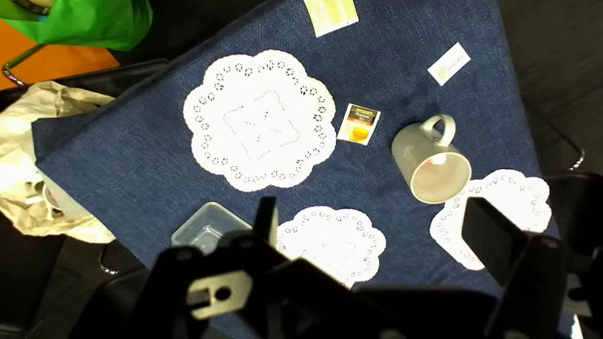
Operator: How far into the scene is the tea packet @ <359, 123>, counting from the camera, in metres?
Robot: Around 0.580 metres.
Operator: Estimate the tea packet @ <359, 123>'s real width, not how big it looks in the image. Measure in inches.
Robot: The tea packet @ <359, 123>: about 2.2 inches.
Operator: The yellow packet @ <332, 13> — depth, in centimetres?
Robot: Around 49.1 centimetres.
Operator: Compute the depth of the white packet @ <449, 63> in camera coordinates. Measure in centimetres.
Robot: Looks like 54.2 centimetres.
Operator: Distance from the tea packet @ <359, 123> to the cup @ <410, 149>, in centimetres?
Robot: They're about 9.6 centimetres apart.
